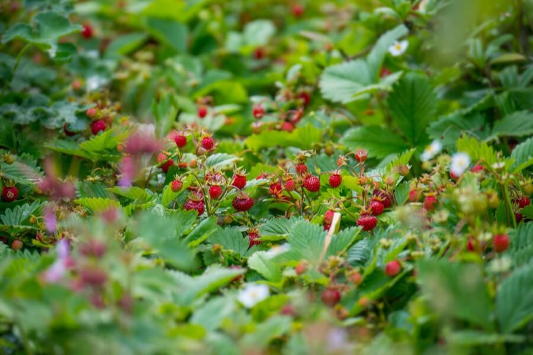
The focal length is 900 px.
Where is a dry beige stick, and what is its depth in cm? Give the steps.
Location: (329, 236)
Endpoints: (317, 268), (338, 212)
Size in the image = sqrt((338 - 317)**2 + (268 - 212)**2) = 60 px
Actual size ~ 3.8 cm
Depth = focal length * actual size / size in the image = 900 * 3.8 / 60 = 57.0 cm
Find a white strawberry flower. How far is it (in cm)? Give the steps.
Location: (253, 294)
Endpoints: (238, 300), (267, 288)
Size in the image = sqrt((267 - 238)**2 + (300 - 288)**2) = 31 px
Actual size ~ 1.8 cm
Depth = focal length * actual size / size in the image = 900 * 1.8 / 31 = 52.3 cm
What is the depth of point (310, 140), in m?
0.703
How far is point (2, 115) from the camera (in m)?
0.705
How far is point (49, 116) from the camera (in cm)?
69.8
